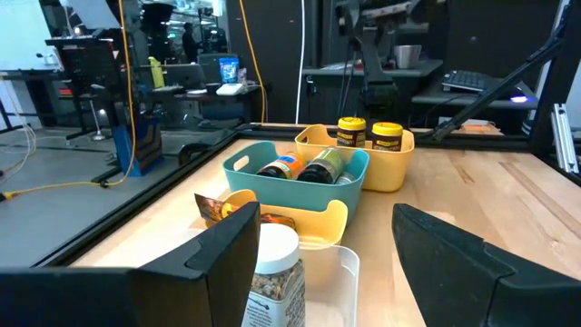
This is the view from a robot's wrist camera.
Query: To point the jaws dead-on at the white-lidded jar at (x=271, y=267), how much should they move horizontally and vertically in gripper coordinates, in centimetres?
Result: Go 2.5 cm left and 7.8 cm down.
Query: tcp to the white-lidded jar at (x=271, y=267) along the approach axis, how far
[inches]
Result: Around 2.7 in to go.
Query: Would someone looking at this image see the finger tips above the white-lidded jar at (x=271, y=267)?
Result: Yes.
